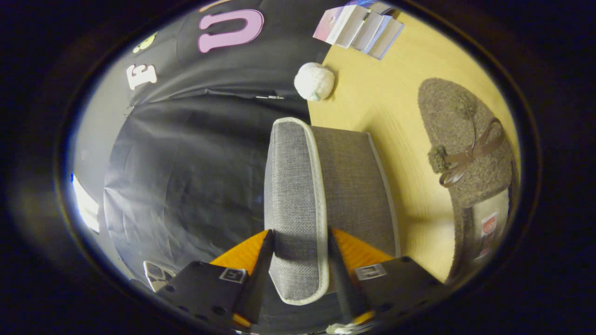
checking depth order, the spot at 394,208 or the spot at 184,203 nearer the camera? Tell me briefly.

That would be the spot at 394,208.

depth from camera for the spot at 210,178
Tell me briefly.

Estimated at 53 cm.

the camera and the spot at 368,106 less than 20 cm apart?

No.

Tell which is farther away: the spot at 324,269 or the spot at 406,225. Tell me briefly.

Looks like the spot at 406,225.

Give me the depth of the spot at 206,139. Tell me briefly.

58 cm or so.

